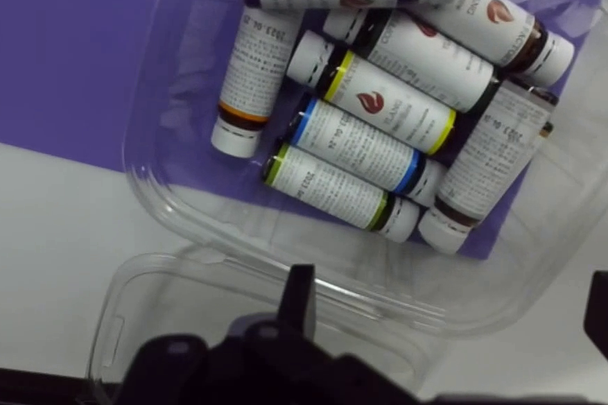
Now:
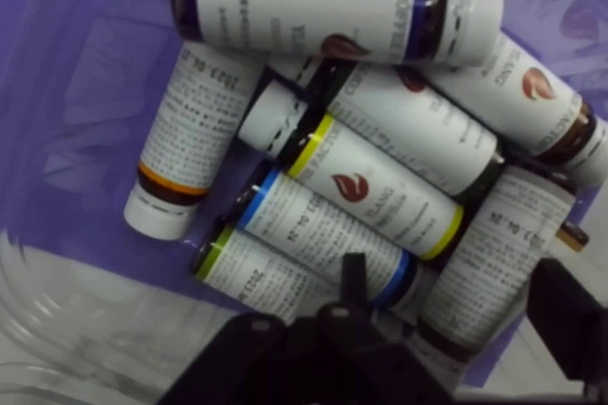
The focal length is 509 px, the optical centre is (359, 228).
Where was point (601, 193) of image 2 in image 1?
[563, 94]
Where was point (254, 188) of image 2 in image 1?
[300, 114]
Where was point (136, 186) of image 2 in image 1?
[218, 119]
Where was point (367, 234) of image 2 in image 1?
[386, 138]
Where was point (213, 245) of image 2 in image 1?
[276, 158]
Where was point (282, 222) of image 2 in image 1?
[323, 135]
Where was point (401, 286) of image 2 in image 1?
[414, 176]
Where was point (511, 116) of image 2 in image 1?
[482, 38]
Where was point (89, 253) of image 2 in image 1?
[185, 178]
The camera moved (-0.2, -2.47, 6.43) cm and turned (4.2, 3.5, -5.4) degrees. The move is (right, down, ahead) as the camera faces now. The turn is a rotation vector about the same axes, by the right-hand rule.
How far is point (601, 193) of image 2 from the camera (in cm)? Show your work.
Match in image 1: (563, 94)
Lens distortion: small
Corrected for the turn = (563, 94) rotated by (-4.2, -3.5, 5.4) degrees = (534, 153)
Parallax in x = 534 − 601 = -67 px
Pixels from centre = 534 − 359 = 175 px
Depth = (focal length × move right − pixels from centre × move ahead) / parallax = (509 × (-0.2) − 175 × 6.43) / (-67) = (-101.8 − 1125.25) / (-67) = -1227.05 / (-67) = 18.3 cm
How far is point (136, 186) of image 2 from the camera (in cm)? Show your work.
Match in image 1: (218, 119)
Lens distortion: small
Corrected for the turn = (218, 119) rotated by (-4.2, -3.5, 5.4) degrees = (195, 142)
Parallax in x = 195 − 136 = 59 px
Pixels from centre = 195 − 359 = -164 px
Depth = (focal length × move right − pixels from centre × move ahead) / parallax = (509 × (-0.2) − (-164) × 6.43) / 59 = (-101.8 − (-1054.52)) / 59 = 952.72 / 59 = 16.1 cm
